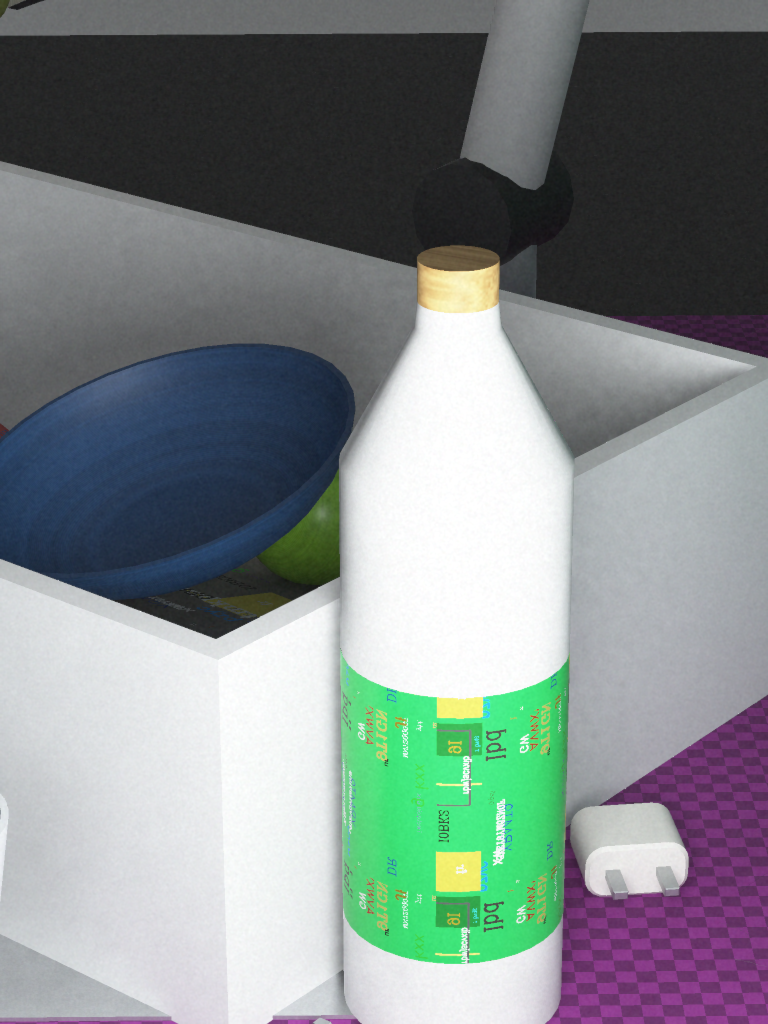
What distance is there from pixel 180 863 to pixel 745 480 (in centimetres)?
36.6

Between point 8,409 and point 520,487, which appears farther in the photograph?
point 8,409

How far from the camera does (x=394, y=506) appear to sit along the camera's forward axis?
1.045 meters

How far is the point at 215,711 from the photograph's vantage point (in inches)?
42.44

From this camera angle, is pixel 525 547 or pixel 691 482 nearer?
pixel 525 547

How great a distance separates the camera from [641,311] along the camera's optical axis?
422.2 centimetres

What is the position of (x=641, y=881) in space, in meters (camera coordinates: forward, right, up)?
(1.237, 0.110, -0.158)

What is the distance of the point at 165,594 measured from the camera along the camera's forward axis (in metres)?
1.301

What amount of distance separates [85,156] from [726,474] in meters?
3.743

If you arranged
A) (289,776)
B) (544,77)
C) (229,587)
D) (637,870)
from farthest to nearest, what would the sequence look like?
(544,77), (229,587), (637,870), (289,776)

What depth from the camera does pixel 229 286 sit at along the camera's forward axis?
1557mm

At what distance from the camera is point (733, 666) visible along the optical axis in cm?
138.0

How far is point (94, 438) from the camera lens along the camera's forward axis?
1353 millimetres

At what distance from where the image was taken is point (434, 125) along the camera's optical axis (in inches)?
202.14

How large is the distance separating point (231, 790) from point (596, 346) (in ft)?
1.308

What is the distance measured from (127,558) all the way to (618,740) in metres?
0.237

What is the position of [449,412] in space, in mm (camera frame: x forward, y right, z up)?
(1040, 24, 36)

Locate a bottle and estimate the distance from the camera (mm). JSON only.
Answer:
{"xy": [455, 671], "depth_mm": 1064}
